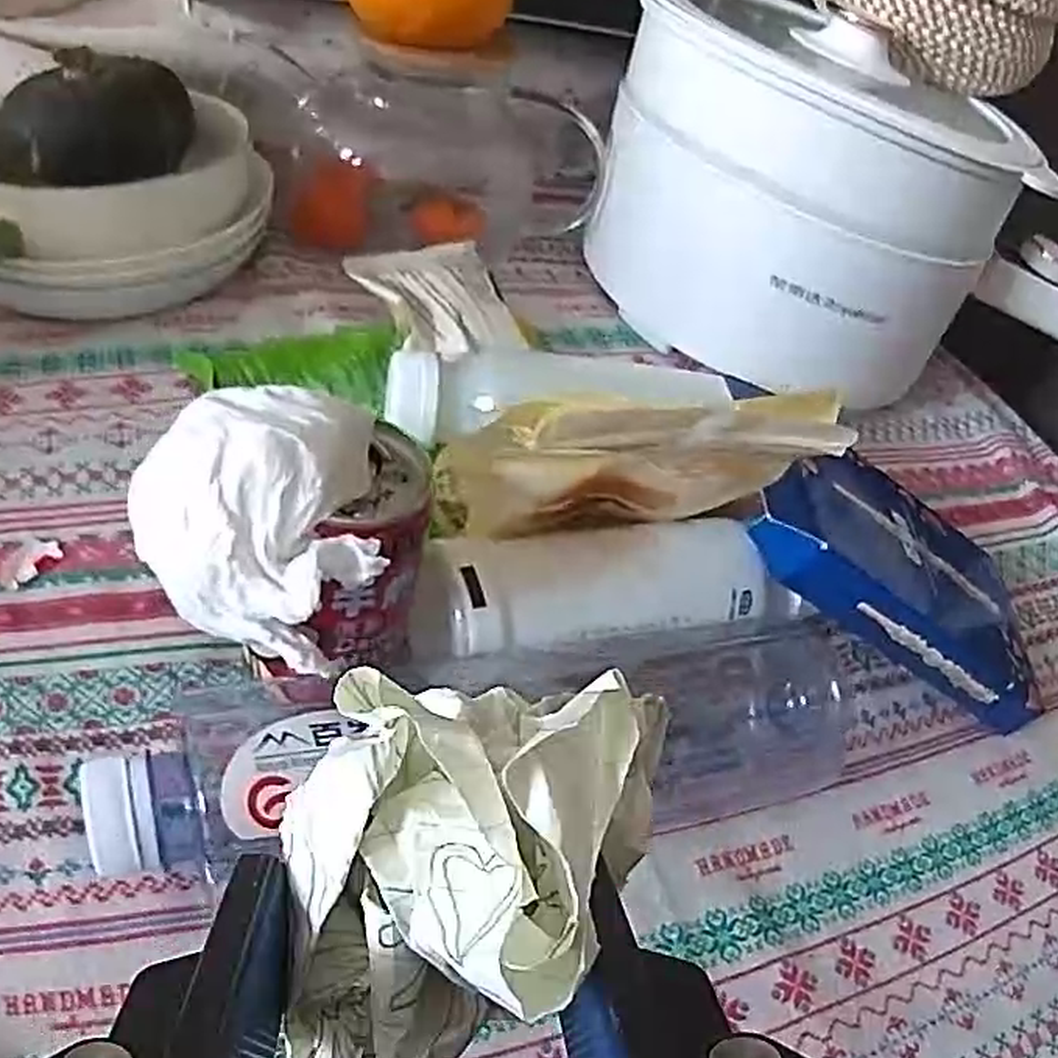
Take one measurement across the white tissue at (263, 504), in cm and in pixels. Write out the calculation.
Physical size ≈ 7.0 cm
Edge pixels: (207, 633), (312, 392)
Size in pixels = √((312 - 207)² + (633 - 392)²) = 263 px
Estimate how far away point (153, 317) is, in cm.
41.5
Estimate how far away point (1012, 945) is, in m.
0.288
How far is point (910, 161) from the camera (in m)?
0.338
